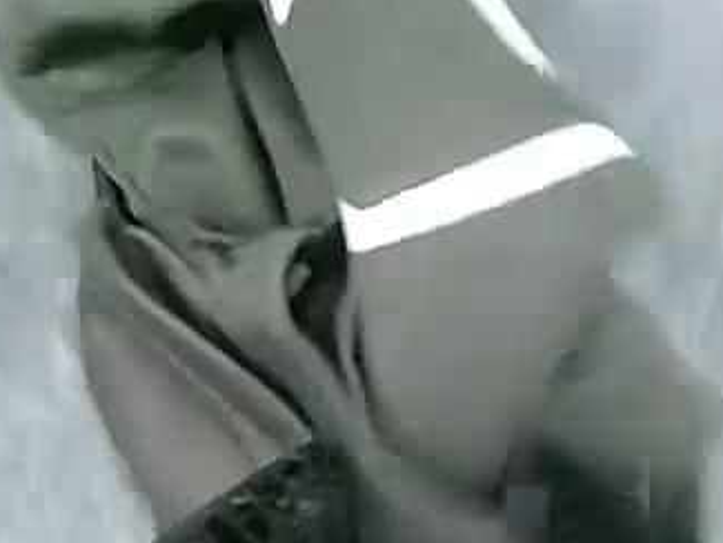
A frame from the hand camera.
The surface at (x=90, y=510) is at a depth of 26.4 cm.
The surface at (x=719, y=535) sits 28.9 cm from the camera.
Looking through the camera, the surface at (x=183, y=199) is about 20.2 cm away.
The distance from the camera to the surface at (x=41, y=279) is 25.2 cm.
